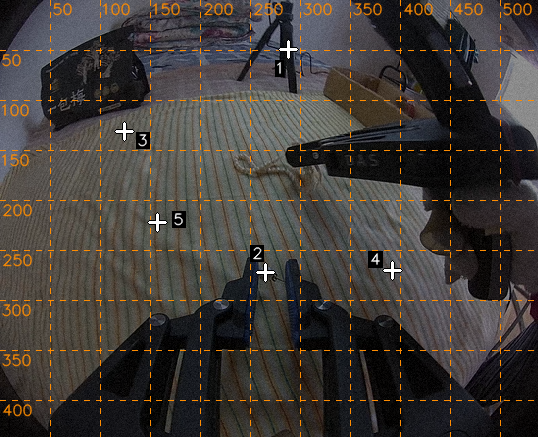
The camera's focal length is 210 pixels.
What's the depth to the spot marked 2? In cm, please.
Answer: 13 cm.
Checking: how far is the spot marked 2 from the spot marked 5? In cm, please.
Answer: 9 cm.
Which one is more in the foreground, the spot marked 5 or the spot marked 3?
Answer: The spot marked 5.
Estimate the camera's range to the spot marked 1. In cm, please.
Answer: 29 cm.
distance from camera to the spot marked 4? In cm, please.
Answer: 14 cm.
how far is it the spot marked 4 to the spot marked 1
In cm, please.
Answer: 38 cm.
